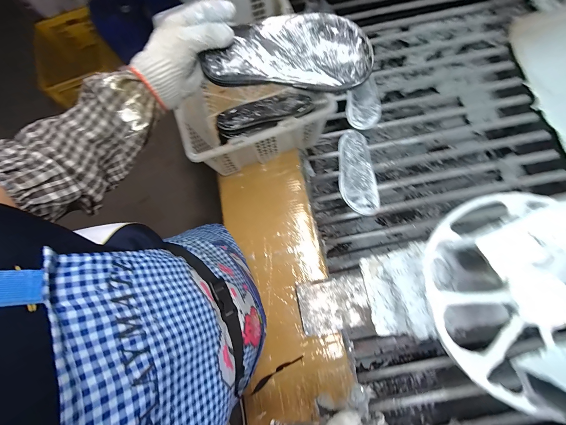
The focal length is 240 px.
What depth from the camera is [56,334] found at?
14.8 centimetres

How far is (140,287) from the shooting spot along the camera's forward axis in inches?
8.91

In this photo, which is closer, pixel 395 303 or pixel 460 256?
pixel 460 256

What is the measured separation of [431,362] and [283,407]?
36.0 cm

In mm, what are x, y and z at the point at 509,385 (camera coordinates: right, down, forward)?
(284, 216, 301)

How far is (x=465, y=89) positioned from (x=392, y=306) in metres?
0.864

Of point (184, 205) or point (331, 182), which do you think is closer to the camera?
point (331, 182)

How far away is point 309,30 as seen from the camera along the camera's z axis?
0.344 m

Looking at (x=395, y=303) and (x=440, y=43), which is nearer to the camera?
(x=395, y=303)

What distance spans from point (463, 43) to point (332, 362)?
3.861ft

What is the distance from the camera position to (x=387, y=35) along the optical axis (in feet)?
2.814

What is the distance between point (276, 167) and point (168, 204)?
3.802ft

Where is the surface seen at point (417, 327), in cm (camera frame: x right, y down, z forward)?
(27.6, 23.5, 49.2)

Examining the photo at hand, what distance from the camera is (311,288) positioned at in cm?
56.3

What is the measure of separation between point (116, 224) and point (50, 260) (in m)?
0.157

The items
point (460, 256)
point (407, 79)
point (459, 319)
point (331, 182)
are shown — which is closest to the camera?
point (460, 256)

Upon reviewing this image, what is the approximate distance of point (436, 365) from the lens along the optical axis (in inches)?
21.89

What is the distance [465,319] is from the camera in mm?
502

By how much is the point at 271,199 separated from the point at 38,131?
0.457m

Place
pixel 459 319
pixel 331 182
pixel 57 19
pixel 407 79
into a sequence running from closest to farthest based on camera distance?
pixel 459 319 < pixel 331 182 < pixel 407 79 < pixel 57 19

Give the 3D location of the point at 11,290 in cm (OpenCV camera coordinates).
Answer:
(-16.9, 4.8, 14.9)

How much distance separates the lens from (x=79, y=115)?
1.028ft

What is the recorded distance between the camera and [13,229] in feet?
0.565
